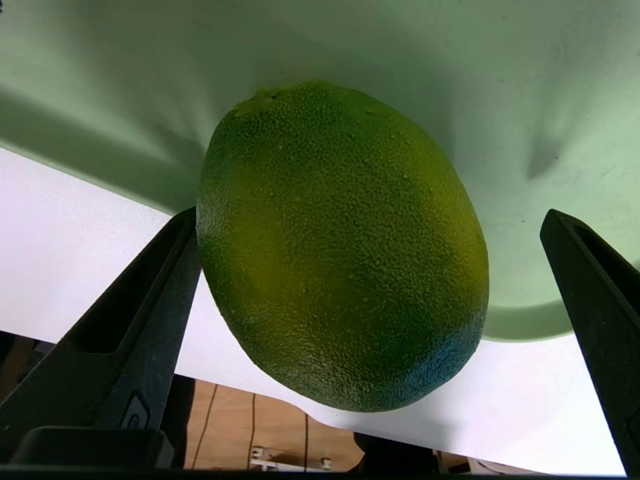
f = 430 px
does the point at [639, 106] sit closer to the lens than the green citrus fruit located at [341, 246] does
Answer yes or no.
no

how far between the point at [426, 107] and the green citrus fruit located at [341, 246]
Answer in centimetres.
The distance is about 5.4 centimetres.

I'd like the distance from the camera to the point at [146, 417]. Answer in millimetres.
81 millimetres from the camera.

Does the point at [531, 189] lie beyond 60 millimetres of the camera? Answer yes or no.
yes

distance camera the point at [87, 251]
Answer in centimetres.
Around 16.0 centimetres.

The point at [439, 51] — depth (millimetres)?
That's 99 millimetres.

